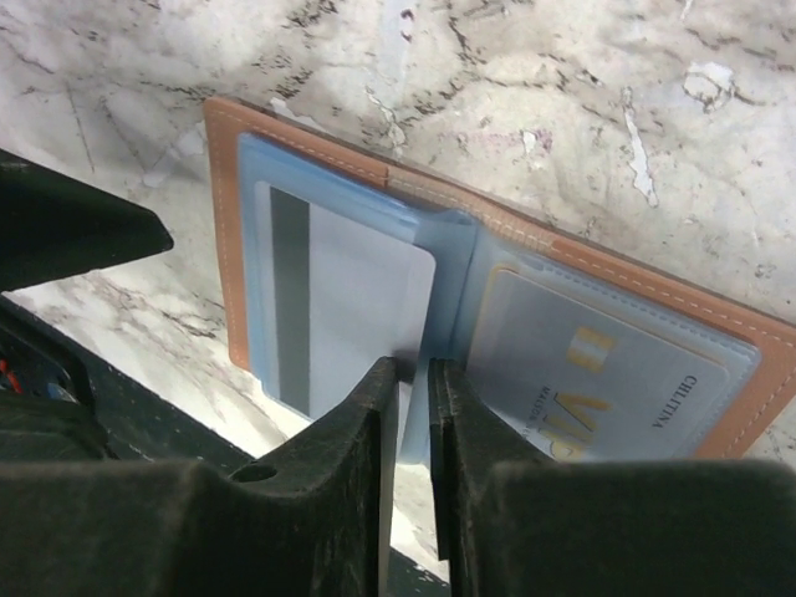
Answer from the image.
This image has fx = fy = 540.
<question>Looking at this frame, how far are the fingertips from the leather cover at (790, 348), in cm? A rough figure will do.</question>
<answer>9 cm</answer>
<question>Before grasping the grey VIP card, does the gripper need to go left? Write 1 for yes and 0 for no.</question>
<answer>0</answer>
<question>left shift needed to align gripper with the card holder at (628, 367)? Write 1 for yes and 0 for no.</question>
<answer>0</answer>
